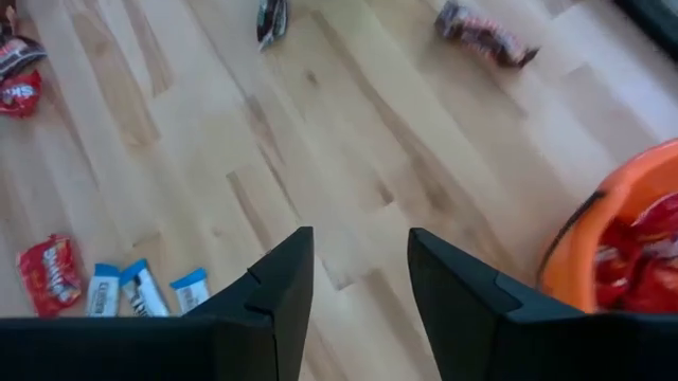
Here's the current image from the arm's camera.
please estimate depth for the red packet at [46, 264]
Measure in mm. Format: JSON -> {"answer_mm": 348}
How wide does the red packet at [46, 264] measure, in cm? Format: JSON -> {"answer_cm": 5.6}
